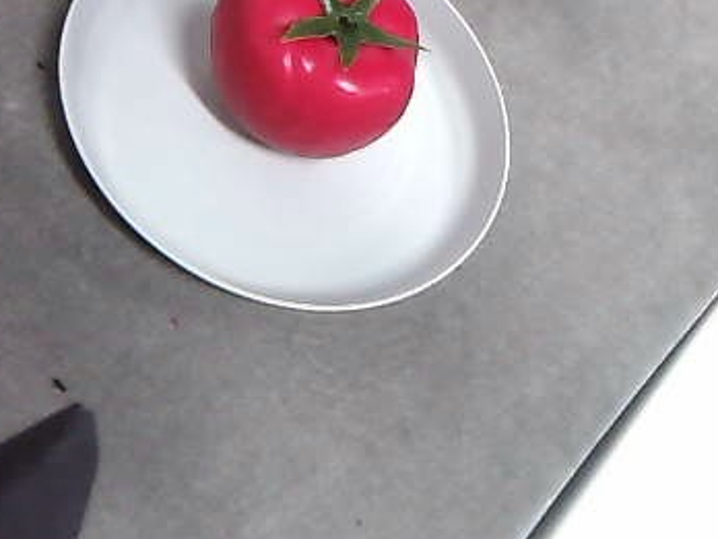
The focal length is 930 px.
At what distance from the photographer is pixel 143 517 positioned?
32.1cm

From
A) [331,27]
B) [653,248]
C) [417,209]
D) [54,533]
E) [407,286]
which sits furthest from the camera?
[653,248]

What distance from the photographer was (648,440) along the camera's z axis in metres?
0.402

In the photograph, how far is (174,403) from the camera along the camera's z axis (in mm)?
337

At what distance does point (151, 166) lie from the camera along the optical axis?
362mm

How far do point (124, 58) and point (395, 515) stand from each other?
203 millimetres

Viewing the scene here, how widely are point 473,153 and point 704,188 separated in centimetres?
14.0

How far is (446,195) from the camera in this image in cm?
40.5

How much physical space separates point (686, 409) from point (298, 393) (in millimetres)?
180

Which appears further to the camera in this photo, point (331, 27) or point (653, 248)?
point (653, 248)

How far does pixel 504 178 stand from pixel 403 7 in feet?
0.292

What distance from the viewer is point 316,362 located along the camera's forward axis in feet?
1.185

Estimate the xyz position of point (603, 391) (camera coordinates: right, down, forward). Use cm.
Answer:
(10.6, 5.3, 40.2)

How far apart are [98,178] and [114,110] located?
0.036 metres

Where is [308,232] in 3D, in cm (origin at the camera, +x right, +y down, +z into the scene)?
(-2.0, -1.5, 37.7)

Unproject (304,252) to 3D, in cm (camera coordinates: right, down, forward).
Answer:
(-2.1, -0.7, 37.3)

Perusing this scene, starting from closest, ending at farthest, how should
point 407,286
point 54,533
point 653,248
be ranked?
point 54,533
point 407,286
point 653,248

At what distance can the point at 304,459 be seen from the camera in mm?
346

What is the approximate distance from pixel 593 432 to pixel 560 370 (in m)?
0.029

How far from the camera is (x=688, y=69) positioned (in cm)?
50.2

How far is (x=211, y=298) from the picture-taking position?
355 millimetres

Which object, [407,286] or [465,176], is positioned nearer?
[407,286]

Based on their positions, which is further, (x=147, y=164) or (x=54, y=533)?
(x=147, y=164)
